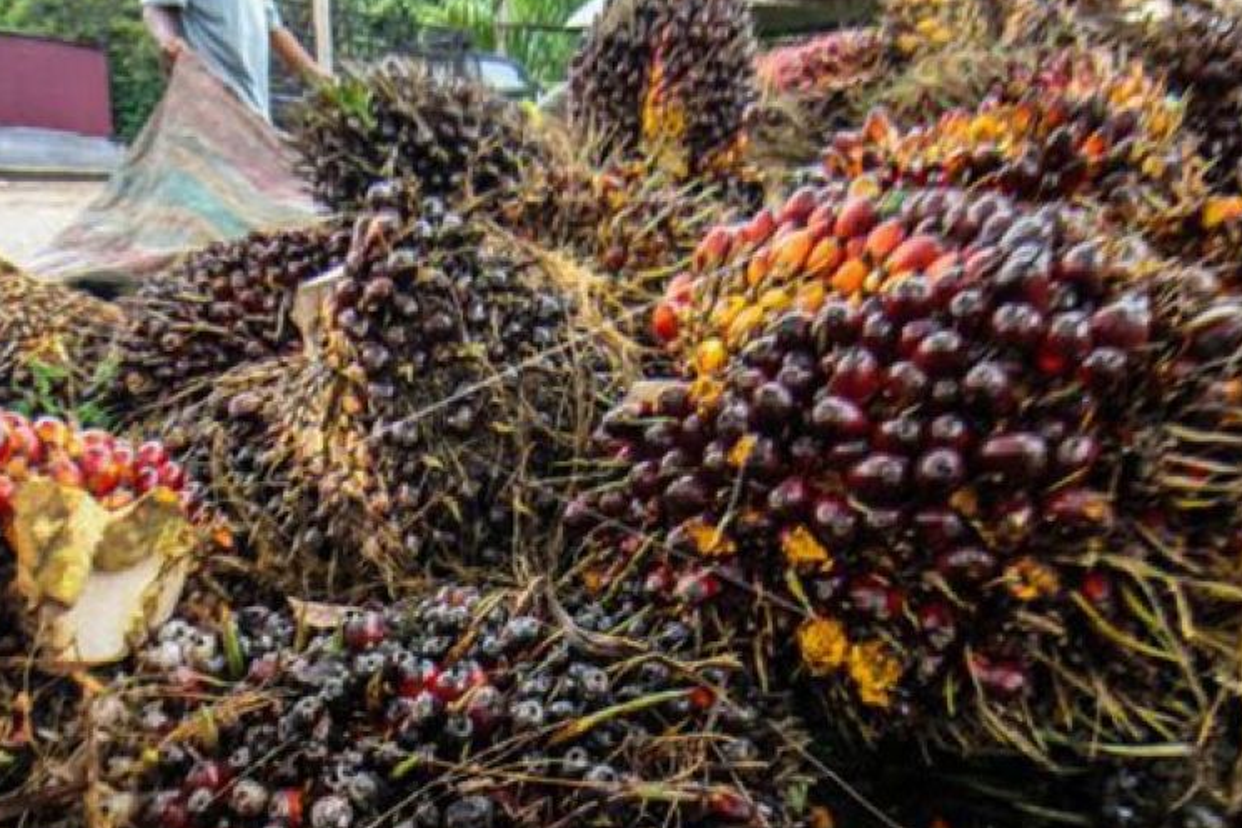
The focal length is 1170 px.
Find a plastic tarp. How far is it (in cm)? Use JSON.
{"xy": [183, 185], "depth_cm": 298.7}
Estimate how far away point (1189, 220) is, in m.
1.623
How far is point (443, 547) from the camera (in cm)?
158.0
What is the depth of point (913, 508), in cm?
122.6
